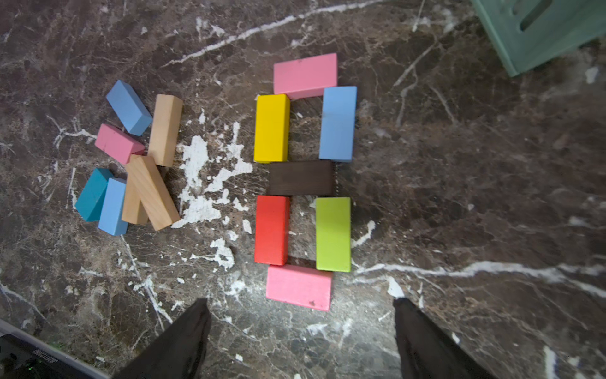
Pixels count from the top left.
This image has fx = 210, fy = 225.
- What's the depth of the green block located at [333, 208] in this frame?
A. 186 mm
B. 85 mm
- A
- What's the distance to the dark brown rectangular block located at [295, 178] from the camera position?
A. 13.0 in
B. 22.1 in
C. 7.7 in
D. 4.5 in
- C
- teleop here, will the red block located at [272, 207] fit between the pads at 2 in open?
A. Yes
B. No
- A
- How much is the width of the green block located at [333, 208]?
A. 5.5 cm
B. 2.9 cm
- B
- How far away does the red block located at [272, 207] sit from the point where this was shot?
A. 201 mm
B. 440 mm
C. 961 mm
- A
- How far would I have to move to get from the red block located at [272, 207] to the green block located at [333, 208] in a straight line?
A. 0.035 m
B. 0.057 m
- B
